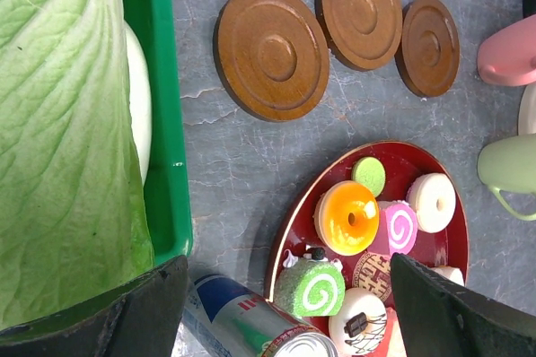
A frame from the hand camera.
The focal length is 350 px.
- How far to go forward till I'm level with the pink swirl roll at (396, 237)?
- About 13.4 centimeters, forward only.
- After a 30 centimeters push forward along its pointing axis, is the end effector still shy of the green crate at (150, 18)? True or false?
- false
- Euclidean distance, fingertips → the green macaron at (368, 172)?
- Roughly 23.8 centimeters.
